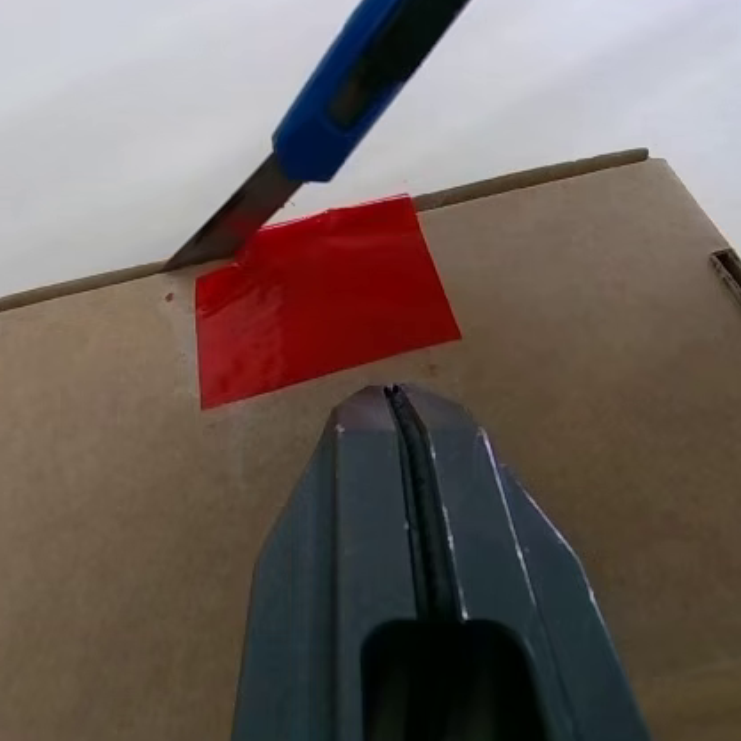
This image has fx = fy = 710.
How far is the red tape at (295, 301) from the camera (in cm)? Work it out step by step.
Actual size: about 4.4 cm
Edges: (195, 329), (435, 263)
Apparent size = sqrt((435 - 195)^2 + (329 - 263)^2) = 249 px
Distance = focal length * actual size / apparent size = 710 * 4.4 / 249 = 12.5 cm
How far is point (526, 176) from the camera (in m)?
0.138
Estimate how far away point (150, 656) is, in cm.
8.9
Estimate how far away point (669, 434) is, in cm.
9.8
